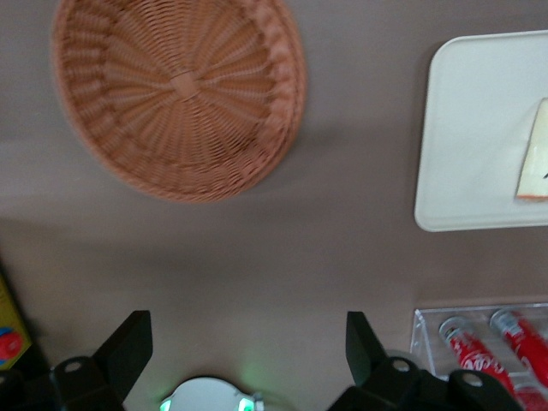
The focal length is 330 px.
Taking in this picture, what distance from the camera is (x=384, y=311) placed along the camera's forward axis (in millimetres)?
581

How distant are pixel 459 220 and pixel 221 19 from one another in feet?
1.44

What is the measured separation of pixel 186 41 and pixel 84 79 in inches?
5.23

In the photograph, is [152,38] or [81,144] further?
[81,144]

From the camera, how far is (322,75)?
430 millimetres

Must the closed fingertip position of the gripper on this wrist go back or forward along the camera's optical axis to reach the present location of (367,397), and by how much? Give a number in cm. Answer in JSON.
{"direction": "back", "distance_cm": 7.9}

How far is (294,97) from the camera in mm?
393

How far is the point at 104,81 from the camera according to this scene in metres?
0.42

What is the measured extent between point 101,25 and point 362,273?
502mm

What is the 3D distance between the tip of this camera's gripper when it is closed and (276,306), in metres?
0.43

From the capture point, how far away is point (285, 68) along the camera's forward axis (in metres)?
0.39

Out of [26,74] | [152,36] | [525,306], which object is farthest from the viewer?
[525,306]

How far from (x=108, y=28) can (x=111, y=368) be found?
1.362 feet

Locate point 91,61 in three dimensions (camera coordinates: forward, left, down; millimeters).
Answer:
(401, 225, -181)

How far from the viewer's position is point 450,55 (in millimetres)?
415

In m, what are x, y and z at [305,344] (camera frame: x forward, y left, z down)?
(0.615, -0.054, 0.250)

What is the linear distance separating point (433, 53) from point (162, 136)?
370 millimetres

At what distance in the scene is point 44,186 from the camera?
19.53 inches

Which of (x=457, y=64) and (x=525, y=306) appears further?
(x=525, y=306)

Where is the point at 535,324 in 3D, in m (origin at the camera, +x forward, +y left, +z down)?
(0.554, -0.435, 0.191)

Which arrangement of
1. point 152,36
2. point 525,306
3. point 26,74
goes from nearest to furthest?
point 152,36
point 26,74
point 525,306

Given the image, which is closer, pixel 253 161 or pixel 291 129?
pixel 291 129

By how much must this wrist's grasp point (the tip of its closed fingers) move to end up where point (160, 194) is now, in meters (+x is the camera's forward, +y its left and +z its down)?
(0.277, 0.142, -0.073)

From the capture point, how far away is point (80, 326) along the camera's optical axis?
0.60 m

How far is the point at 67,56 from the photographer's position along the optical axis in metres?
0.38

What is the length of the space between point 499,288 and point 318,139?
0.41 meters

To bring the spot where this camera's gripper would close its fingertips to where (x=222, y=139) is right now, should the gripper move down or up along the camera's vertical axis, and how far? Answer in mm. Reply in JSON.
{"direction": "up", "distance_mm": 149}
